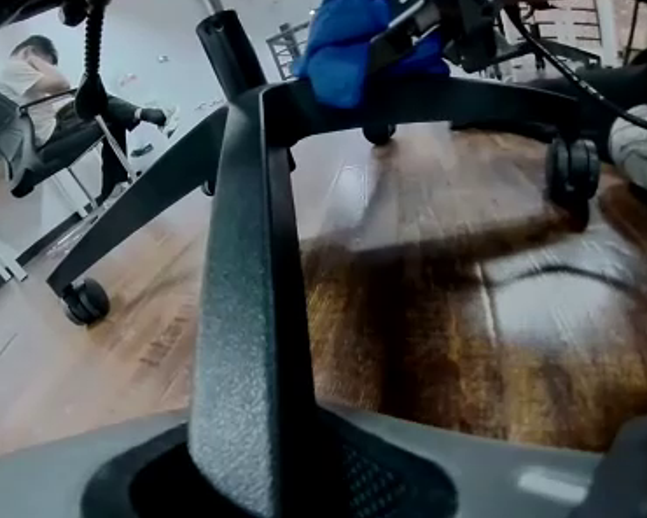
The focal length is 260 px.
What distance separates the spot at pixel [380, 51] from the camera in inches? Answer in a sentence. From the viewpoint of this photo, the spot at pixel [380, 51] is 6.8 inches away.
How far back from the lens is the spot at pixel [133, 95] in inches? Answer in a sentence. From the viewpoint of this photo, the spot at pixel [133, 95] is 85.2 inches away.
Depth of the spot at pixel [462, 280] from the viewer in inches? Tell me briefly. The depth of the spot at pixel [462, 280] is 8.0 inches.
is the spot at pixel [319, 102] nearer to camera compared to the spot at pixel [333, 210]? Yes.
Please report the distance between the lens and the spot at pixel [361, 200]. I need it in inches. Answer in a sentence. Seen from the camera, the spot at pixel [361, 200] lies at a depth of 14.0 inches.
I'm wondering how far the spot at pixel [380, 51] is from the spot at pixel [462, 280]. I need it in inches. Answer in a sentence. The estimated distance from the spot at pixel [380, 51] to the spot at pixel [462, 280] is 7.1 inches.
